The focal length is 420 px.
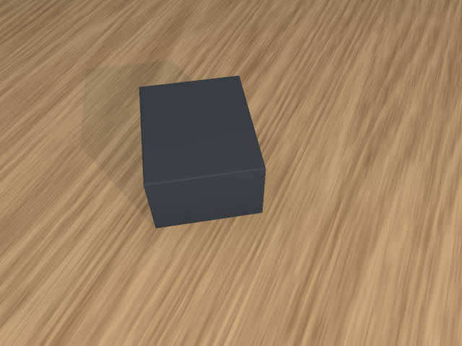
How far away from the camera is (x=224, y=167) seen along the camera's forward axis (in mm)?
241

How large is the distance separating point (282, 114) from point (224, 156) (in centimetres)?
10.6

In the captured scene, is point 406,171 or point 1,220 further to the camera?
point 406,171

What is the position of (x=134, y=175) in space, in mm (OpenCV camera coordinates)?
(-68, 2, 297)

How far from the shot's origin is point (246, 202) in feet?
0.864

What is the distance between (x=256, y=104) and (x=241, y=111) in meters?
0.075

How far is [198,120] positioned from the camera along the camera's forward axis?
0.265 meters

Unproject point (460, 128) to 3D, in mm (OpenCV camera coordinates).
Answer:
(176, -34, 322)

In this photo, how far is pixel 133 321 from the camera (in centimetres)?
23.2

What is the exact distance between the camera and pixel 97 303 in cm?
23.8

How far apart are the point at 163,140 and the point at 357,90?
0.183 m

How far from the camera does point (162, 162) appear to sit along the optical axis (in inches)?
9.59

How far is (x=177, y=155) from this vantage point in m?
0.247

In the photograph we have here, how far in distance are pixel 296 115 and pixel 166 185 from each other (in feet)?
0.462

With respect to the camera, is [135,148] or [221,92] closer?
[221,92]

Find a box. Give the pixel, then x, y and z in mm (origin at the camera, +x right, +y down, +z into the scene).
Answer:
[200, 152], at (-18, -12, 248)

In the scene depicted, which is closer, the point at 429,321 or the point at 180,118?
the point at 429,321

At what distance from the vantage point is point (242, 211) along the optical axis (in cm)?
27.0
